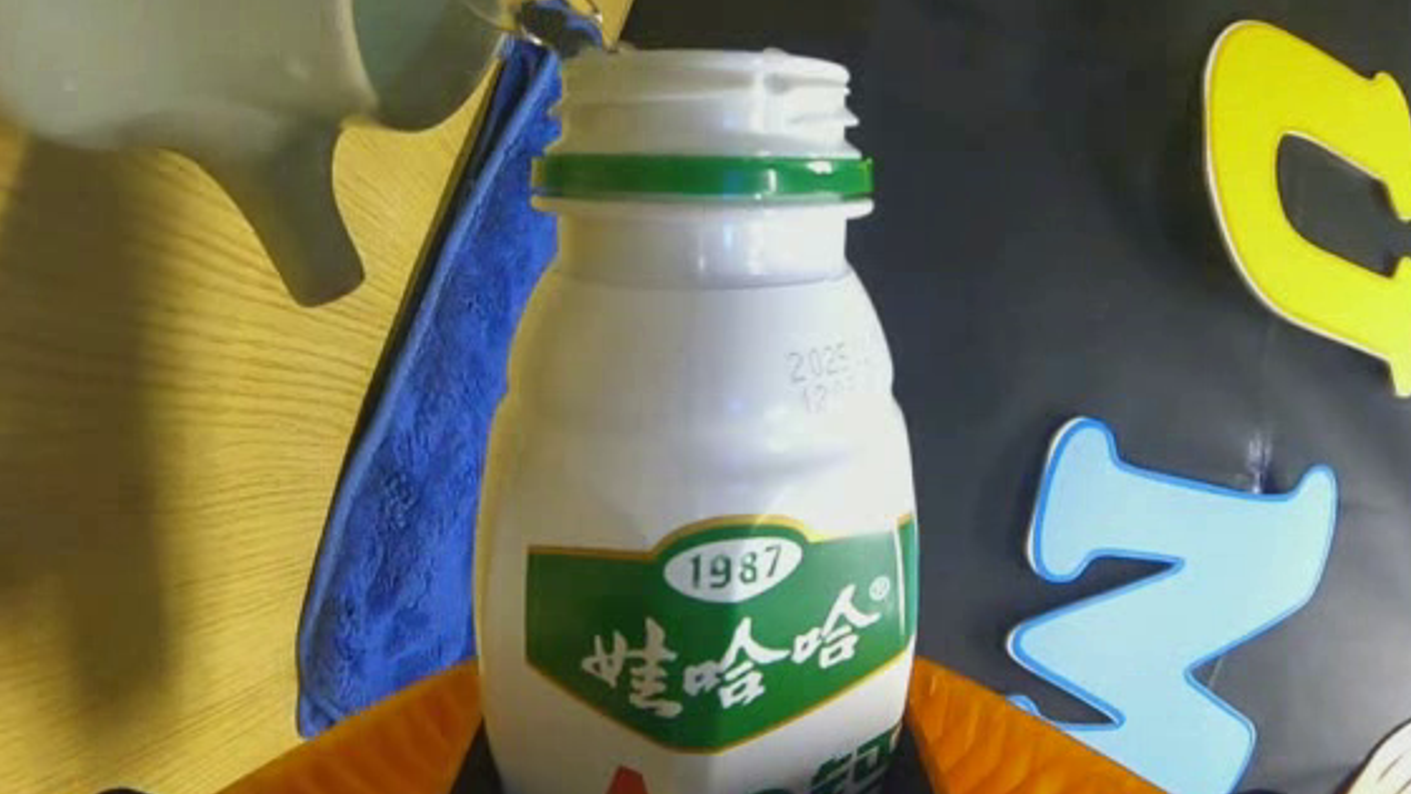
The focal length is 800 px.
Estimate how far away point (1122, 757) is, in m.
0.422
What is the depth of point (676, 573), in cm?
7.3
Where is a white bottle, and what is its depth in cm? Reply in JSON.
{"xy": [699, 502], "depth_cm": 7.4}
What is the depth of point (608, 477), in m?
0.077
